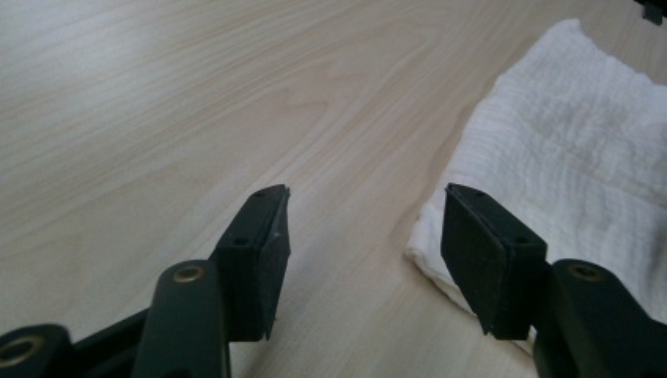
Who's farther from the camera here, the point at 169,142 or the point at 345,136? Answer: the point at 345,136
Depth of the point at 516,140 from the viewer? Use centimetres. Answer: 20.5 cm
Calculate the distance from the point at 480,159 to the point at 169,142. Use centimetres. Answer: 16.3 cm
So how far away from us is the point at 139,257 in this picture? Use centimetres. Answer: 13.3 cm
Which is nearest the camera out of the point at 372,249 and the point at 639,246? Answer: the point at 372,249
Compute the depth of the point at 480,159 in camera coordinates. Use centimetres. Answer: 19.0 cm
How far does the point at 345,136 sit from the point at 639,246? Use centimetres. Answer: 17.9 cm
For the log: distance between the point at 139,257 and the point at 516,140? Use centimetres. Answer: 20.8 cm
